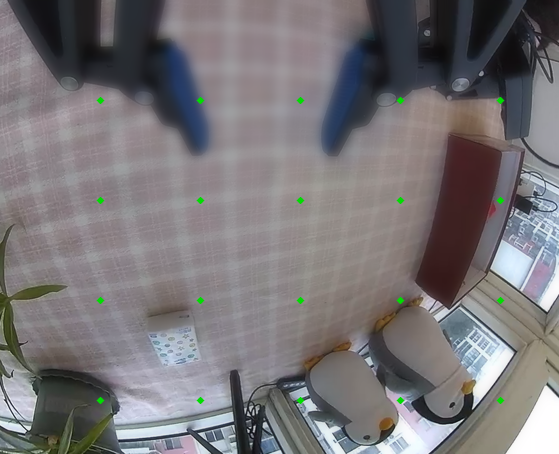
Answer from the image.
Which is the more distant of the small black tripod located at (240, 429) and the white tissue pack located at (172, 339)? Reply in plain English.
The small black tripod is the more distant one.
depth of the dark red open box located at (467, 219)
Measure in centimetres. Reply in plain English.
35.8 cm from the camera.
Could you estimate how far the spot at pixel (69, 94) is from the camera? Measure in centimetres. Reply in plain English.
About 14.1 cm.
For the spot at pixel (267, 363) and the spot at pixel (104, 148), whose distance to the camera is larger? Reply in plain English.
The spot at pixel (267, 363) lies farther out.
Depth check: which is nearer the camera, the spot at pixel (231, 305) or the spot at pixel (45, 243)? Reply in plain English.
Looks like the spot at pixel (45, 243).
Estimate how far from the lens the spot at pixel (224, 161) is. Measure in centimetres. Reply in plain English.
About 23.0 cm from the camera.
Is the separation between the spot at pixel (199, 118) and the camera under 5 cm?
no
